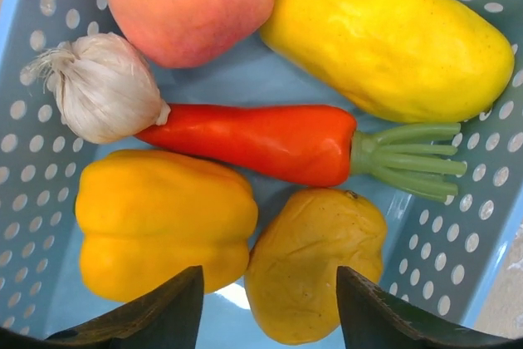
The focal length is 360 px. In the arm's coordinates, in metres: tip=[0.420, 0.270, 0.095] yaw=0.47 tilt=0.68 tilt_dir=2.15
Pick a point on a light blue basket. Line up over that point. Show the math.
Light blue basket: pixel (5, 275)
Where the gripper would land: (273, 258)
Error right in the image ≈ -0.134 m
Error up in the image ≈ -0.010 m
Image right, in the arm's axes = (cos(yaw), sin(yaw)) = (cos(0.47), sin(0.47)) = (0.892, 0.453)
Image up, in the arm's axes = (-sin(yaw), cos(yaw)) = (-0.453, 0.892)
Move = error right * image right + error up * image up = -0.134 * (0.892, 0.453) + (-0.010) * (-0.453, 0.892) = (-0.115, -0.070) m
Goal = tip + move = (0.420, 0.270) + (-0.115, -0.070) = (0.305, 0.200) m
Distance to move = sqrt((-0.115)^2 + (-0.070)^2) = 0.135 m
Already lined up (within 0.02 m)? 0.135 >= 0.02, so no
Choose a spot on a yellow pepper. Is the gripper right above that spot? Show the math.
Yellow pepper: pixel (166, 208)
Where the gripper would land: (273, 258)
Error right in the image ≈ -0.045 m
Error up in the image ≈ 0.025 m
Image right, in the arm's axes = (cos(yaw), sin(yaw)) = (cos(0.47), sin(0.47)) = (0.892, 0.453)
Image up, in the arm's axes = (-sin(yaw), cos(yaw)) = (-0.453, 0.892)
Move = error right * image right + error up * image up = -0.045 * (0.892, 0.453) + 0.025 * (-0.453, 0.892) = (-0.051, 0.002) m
Goal = tip + move = (0.420, 0.270) + (-0.051, 0.002) = (0.369, 0.272) m
Distance to move = sqrt((-0.051)^2 + 0.002^2) = 0.051 m
Lined up (within 0.02 m)? 0.051 >= 0.02, so no
